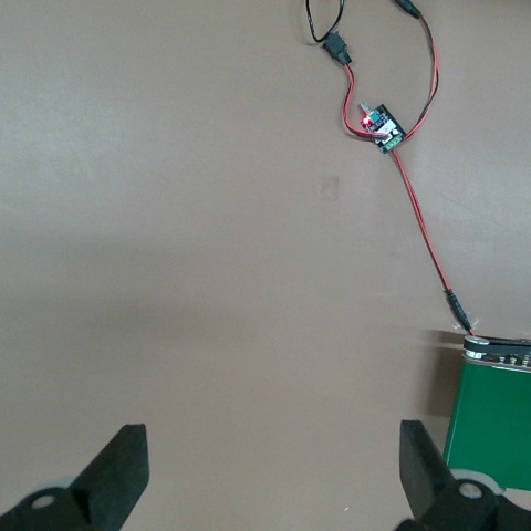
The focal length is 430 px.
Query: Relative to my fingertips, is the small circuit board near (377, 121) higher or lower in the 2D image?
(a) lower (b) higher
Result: b
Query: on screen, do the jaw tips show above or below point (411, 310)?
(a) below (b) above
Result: a
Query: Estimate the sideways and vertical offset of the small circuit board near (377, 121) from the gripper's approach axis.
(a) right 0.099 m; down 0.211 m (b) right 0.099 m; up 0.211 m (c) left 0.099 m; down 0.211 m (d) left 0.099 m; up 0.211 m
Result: b
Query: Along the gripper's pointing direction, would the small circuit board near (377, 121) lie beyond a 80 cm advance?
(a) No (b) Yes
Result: a
